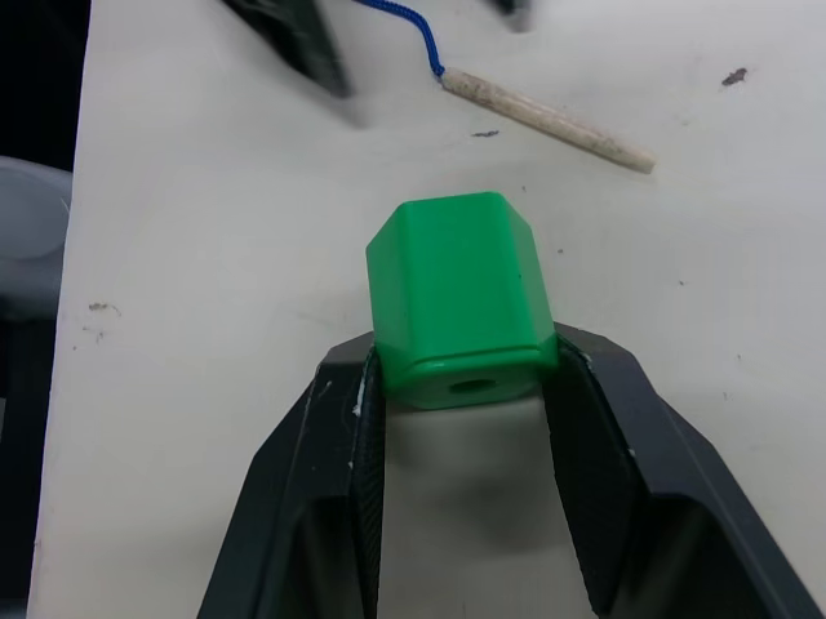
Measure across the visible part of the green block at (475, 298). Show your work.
Real size ≈ 3.0 cm
Endpoints: (371, 312), (543, 290)
Apparent size = √((543 − 371)² + (312 − 290)²) = 173 px
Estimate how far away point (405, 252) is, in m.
0.083
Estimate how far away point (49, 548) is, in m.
0.097
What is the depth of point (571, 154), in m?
0.118
